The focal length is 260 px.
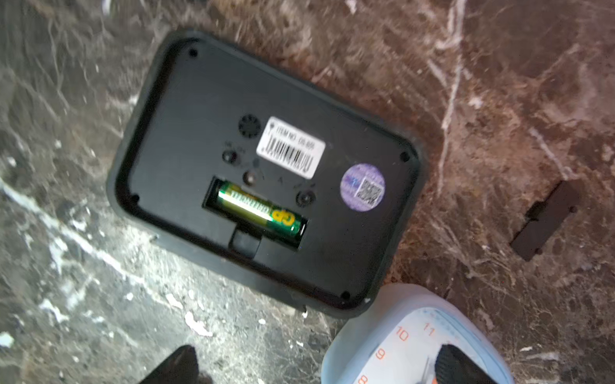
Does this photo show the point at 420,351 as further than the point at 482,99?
No

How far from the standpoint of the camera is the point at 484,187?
0.570ft

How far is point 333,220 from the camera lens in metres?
0.138

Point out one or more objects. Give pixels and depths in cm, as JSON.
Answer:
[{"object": "cover", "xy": [544, 221], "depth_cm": 17.2}, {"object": "clock", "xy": [388, 351], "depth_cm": 13.8}]

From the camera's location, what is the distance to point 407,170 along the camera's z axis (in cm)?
13.8

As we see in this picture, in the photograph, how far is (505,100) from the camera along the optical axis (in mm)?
175

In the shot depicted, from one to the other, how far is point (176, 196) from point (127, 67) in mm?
98

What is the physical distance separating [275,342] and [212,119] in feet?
0.449

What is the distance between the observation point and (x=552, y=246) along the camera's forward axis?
0.173 m

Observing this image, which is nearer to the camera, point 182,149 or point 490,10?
point 182,149

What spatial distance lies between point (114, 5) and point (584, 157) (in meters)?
0.324

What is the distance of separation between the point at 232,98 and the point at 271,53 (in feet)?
0.182

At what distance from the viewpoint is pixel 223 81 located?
0.457 feet

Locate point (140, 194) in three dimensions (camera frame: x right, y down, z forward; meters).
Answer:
(-0.086, 0.002, 0.138)

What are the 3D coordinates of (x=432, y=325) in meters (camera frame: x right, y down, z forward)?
(0.069, 0.069, 0.138)

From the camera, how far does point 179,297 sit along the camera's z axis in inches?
6.82

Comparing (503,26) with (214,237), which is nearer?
(214,237)

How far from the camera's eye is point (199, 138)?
138 millimetres
